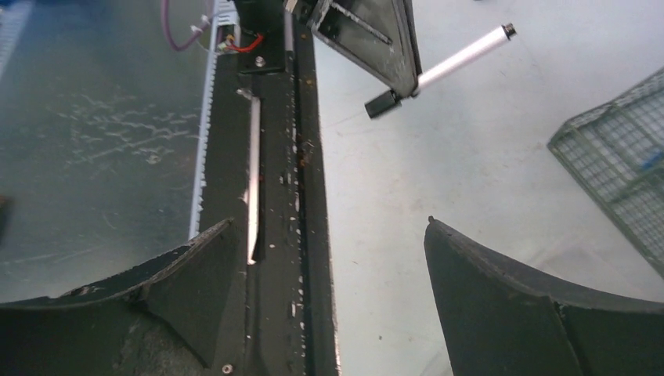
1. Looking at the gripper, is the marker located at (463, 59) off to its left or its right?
right
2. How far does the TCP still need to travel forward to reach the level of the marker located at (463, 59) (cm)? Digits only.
11.0
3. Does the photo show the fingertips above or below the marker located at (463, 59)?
below
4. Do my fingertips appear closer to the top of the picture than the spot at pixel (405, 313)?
yes
